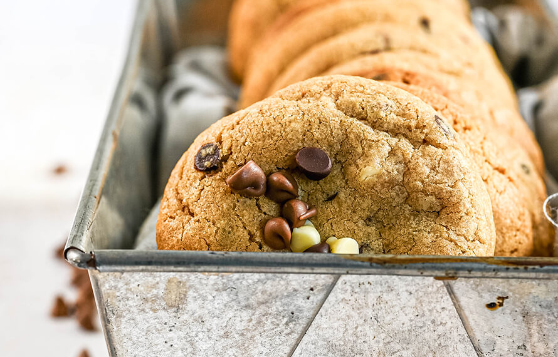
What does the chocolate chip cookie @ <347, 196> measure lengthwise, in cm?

Somewhere around 8 centimetres.

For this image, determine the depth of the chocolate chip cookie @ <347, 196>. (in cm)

Maybe 21 centimetres.

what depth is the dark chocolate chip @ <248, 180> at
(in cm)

Looks like 20 centimetres.

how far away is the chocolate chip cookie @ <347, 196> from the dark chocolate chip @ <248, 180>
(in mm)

approx 26 millimetres

